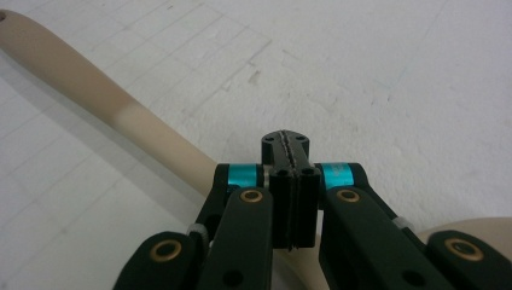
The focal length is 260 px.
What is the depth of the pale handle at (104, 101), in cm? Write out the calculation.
Physical size: about 1.8 cm
Edges: (96, 114), (116, 85)
Size in pixels = sqrt((116 - 96)^2 + (114 - 85)^2) = 35 px
Depth = focal length * physical size / size in pixels = 260 * 1.8 / 35 = 13.4 cm
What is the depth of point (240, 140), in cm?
12.5
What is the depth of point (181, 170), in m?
0.107
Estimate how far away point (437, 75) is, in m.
0.151
